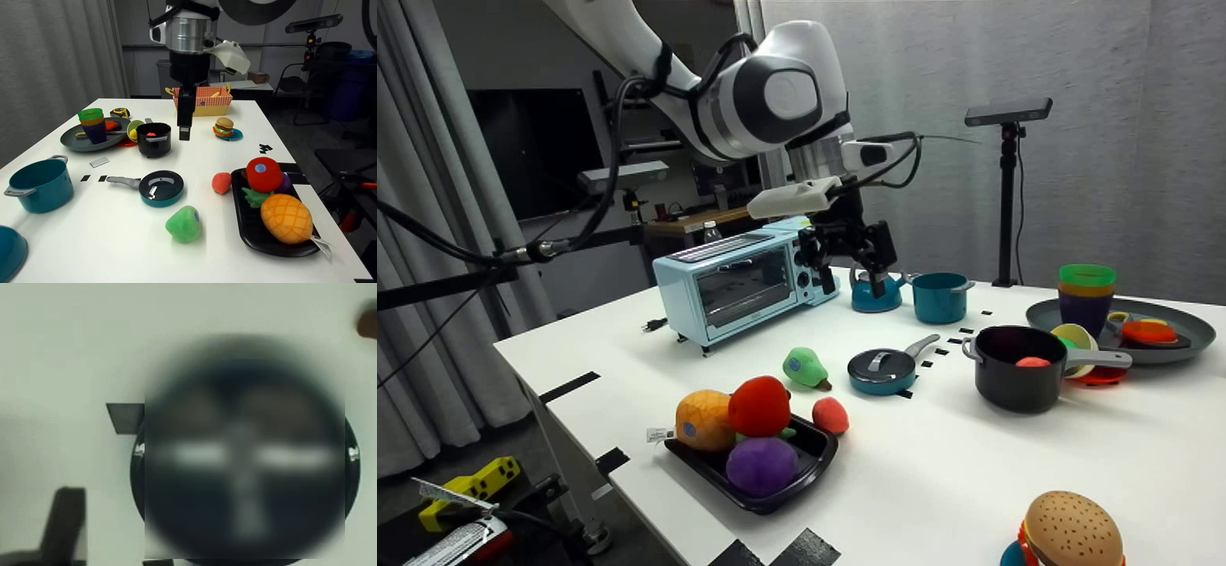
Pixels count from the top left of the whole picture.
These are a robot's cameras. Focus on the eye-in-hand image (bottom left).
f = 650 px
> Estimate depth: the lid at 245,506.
323 millimeters
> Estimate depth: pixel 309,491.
322 millimeters
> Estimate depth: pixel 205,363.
329 millimeters
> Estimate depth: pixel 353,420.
343 millimeters
